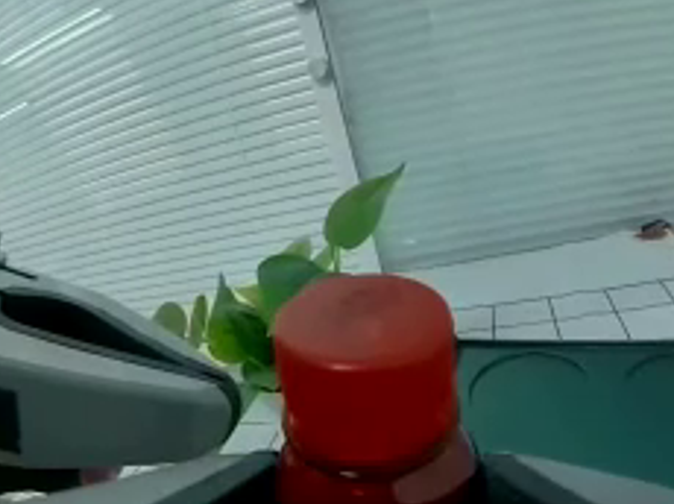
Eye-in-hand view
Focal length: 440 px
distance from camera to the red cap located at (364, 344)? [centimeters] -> 8.0 centimeters
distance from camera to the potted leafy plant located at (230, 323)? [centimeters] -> 34.2 centimeters
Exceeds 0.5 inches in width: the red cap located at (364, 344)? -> yes
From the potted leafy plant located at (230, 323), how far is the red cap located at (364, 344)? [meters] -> 0.291 meters
